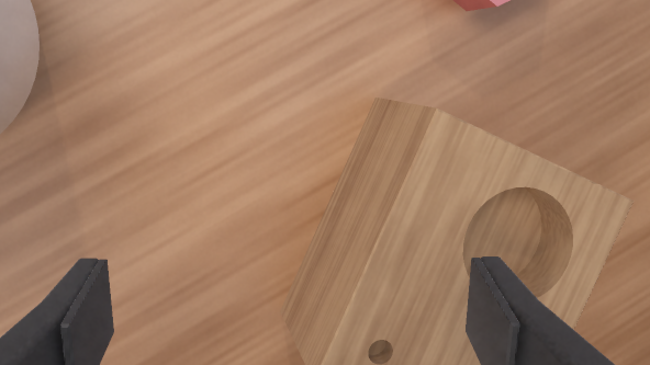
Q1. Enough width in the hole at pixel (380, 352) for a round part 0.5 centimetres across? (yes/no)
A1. yes

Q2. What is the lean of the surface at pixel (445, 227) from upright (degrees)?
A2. 90

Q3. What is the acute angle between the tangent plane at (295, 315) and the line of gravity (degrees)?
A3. 0

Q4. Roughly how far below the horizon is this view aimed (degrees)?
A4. 72

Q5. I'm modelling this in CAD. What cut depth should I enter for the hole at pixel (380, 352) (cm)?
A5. 0.6

